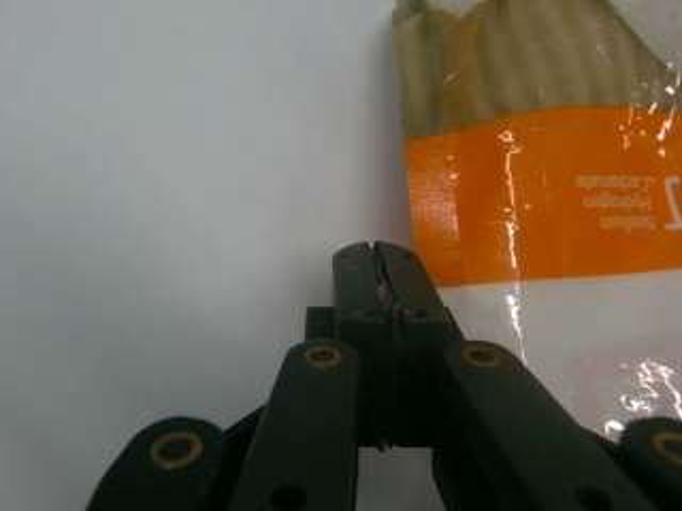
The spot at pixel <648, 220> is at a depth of 0.100 meters.
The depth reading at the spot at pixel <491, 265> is 0.096 meters.
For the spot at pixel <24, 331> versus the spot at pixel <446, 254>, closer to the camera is the spot at pixel <446, 254>.
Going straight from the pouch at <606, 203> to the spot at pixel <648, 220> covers 0.010 meters.
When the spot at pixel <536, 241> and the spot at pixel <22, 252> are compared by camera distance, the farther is the spot at pixel <22, 252>.
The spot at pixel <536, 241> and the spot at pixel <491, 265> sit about 0.011 meters from each other.
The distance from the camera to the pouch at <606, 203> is 0.100 meters.
